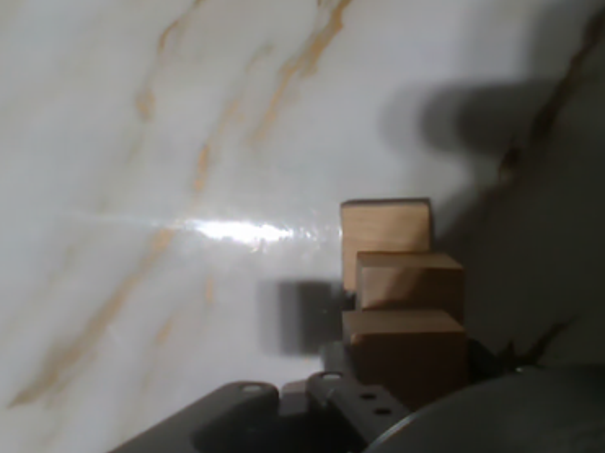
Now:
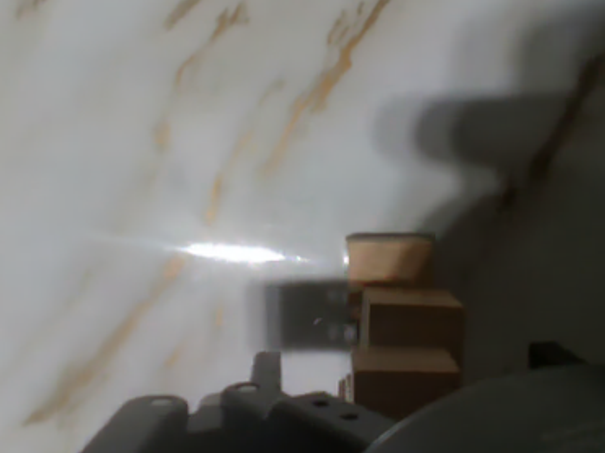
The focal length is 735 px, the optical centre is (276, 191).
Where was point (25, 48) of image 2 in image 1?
[2, 16]
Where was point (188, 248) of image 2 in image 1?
[176, 222]
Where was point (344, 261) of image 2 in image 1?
[339, 232]
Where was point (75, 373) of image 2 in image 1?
[63, 354]
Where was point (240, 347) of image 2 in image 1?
[232, 318]
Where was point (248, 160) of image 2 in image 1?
[237, 128]
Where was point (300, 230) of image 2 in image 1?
[293, 200]
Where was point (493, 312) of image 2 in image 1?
[495, 280]
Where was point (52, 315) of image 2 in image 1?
[37, 294]
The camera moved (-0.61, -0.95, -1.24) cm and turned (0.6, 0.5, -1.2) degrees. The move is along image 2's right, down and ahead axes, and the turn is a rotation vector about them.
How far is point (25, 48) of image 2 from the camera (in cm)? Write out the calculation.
In image 1: (2, 16)
Lens distortion: small
With the camera's turn undone = (2, 16) rotated by (-0.6, -0.5, 1.2) degrees = (-1, 18)
Shift in y = 18 - 48 = -30 px
Pixels from centre = 18 - 191 = -173 px
Depth = (focal length × move down - pixels from centre × move ahead) / shift = (735 × (-0.95) - (-173) × (-1.24)) / (-30) = (-698.25 - 214.52) / (-30) = -912.77 / (-30) = 30.4 cm
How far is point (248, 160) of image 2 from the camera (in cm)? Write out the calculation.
In image 1: (237, 128)
Lens distortion: small
With the camera's turn undone = (237, 128) rotated by (-0.6, -0.5, 1.2) degrees = (232, 135)
Shift in y = 135 - 160 = -25 px
Pixels from centre = 135 - 191 = -56 px
Depth = (focal length × move down - pixels from centre × move ahead) / shift = (735 × (-0.95) - (-56) × (-1.24)) / (-25) = (-698.25 - 69.44) / (-25) = -767.69 / (-25) = 30.7 cm
